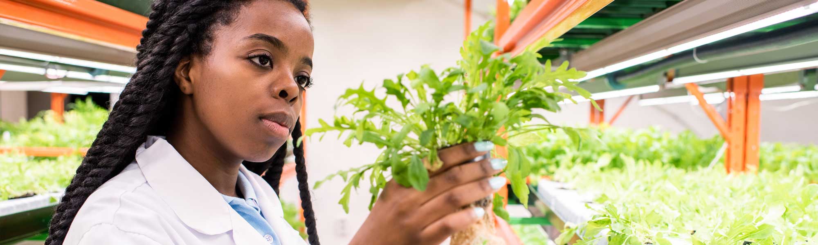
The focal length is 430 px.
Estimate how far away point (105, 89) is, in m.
3.344
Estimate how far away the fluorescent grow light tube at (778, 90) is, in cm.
300.7
